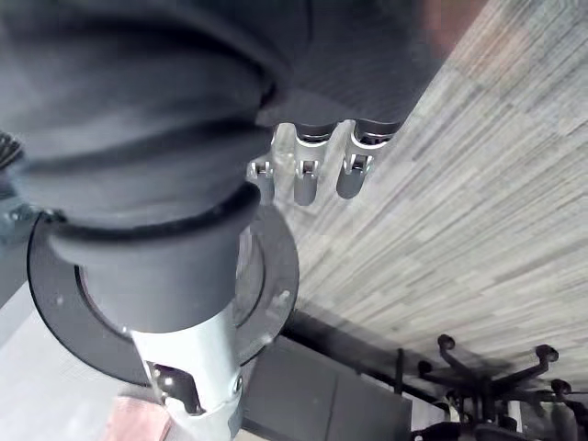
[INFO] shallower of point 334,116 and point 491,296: point 334,116
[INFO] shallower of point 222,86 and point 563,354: point 222,86
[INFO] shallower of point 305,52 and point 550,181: point 305,52
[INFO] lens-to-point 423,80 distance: 8 cm
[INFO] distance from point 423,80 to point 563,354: 154 cm
